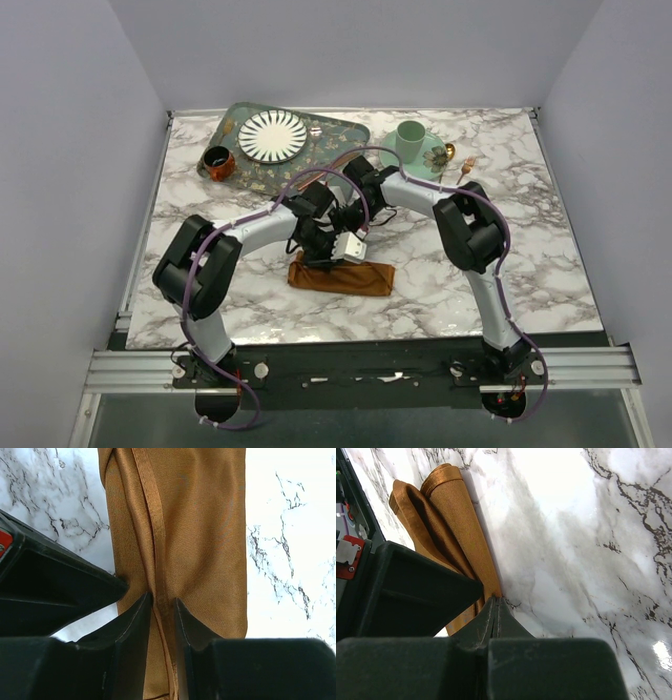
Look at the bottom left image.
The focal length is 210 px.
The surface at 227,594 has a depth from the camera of 6.1 inches.
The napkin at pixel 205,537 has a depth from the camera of 5.7 inches.
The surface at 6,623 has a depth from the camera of 3.2 inches.
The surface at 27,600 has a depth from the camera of 3.2 inches.
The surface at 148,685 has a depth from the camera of 6.5 inches.
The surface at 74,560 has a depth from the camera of 3.6 inches.
